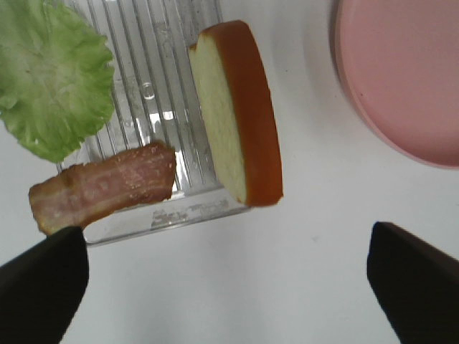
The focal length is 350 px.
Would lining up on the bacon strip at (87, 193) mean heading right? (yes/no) no
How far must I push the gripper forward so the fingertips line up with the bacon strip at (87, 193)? approximately 5.6 inches
